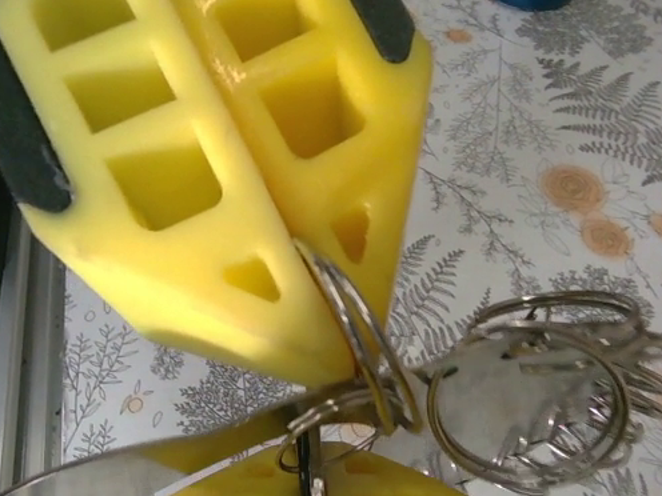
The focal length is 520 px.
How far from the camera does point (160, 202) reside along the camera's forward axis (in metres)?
0.061

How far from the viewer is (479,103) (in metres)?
0.394

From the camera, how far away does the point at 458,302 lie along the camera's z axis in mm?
293

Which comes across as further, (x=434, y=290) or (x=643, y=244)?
(x=643, y=244)

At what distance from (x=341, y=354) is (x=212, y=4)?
0.044m

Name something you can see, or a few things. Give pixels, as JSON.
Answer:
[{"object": "keyring", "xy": [363, 342]}]

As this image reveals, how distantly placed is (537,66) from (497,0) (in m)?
0.094

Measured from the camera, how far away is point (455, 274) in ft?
0.999

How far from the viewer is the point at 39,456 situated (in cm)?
24.1

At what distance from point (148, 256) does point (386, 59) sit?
0.036m

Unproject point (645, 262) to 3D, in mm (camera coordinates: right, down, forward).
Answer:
(182, 9, 311)

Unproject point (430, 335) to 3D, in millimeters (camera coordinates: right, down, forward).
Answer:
(53, 47, 281)

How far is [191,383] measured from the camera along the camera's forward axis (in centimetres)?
26.2

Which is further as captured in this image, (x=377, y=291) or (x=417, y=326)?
(x=417, y=326)

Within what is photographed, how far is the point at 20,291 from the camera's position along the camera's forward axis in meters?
0.294

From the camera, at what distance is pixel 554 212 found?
0.332 metres

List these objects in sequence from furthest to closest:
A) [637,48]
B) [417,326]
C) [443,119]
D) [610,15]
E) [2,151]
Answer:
[610,15] > [637,48] > [443,119] > [417,326] > [2,151]

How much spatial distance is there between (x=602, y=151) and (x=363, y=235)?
0.356m
